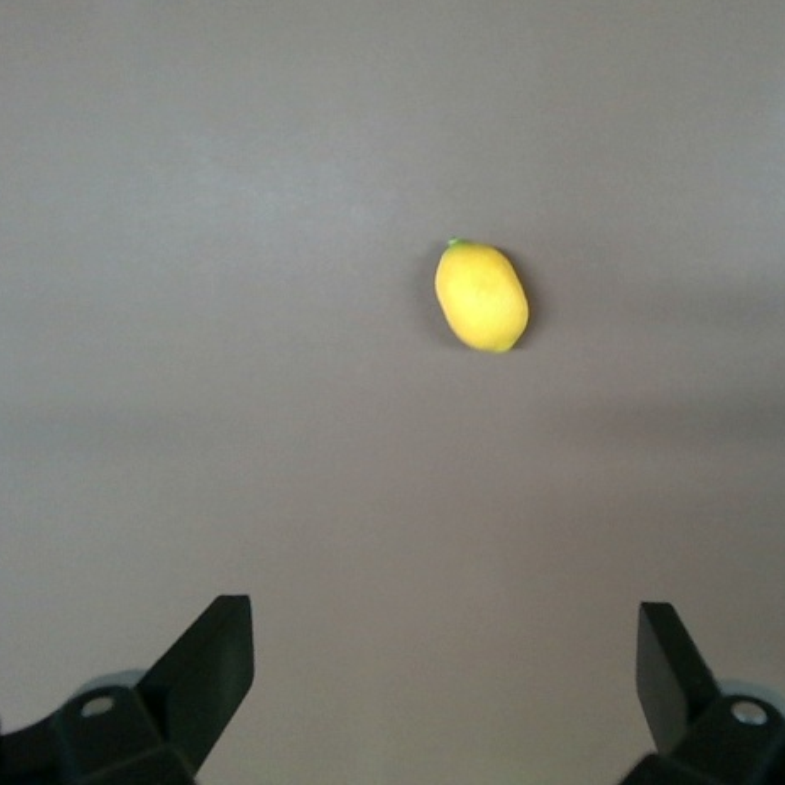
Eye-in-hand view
### tool tip to the lemon at [479, 293], in tool frame
Right 0.4cm, up 10.2cm and forward 32.1cm.

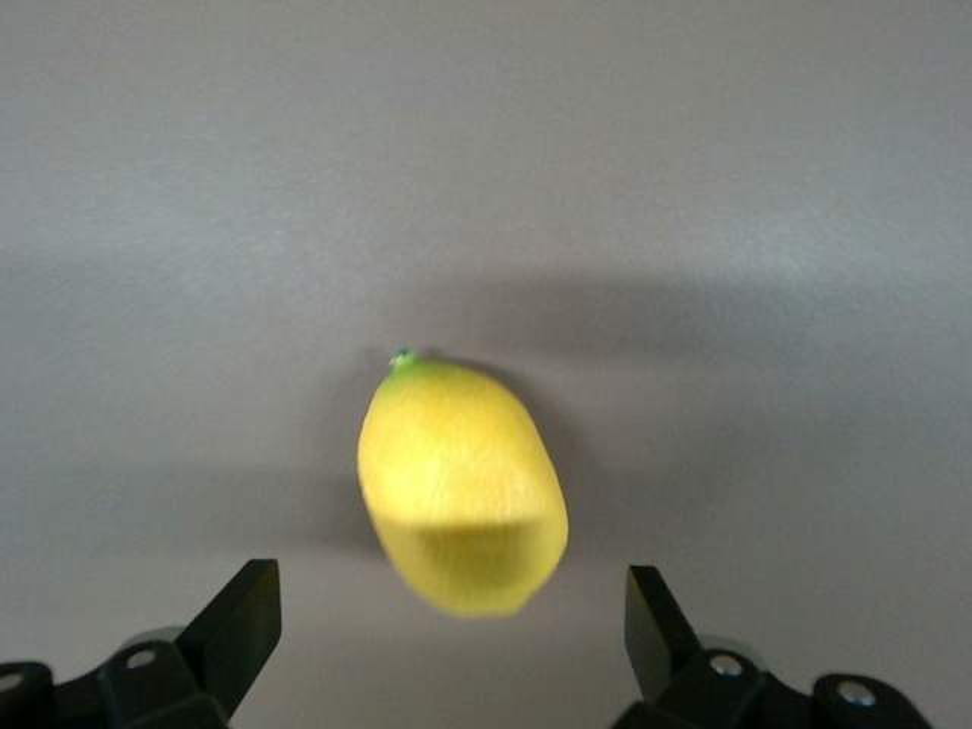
### tool tip to the lemon at [460, 486], in tool frame
Right 0.1cm, up 2.6cm and forward 1.5cm.

